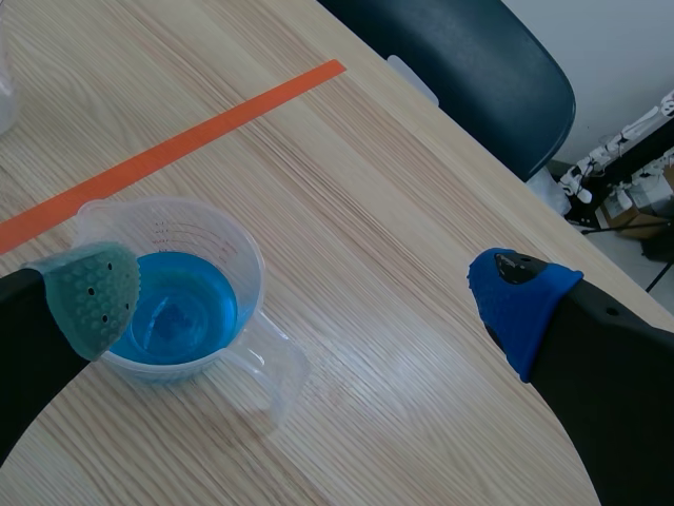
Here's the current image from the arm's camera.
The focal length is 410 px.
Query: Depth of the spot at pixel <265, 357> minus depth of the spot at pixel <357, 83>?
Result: -24.8 cm.
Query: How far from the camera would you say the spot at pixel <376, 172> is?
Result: 40.0 cm.
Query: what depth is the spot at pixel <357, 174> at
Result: 39.0 cm.
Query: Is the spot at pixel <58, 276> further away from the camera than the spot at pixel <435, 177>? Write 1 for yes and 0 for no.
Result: 0
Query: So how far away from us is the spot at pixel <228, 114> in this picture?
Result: 36.7 cm.
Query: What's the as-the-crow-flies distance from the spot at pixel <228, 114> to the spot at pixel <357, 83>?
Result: 15.7 cm.
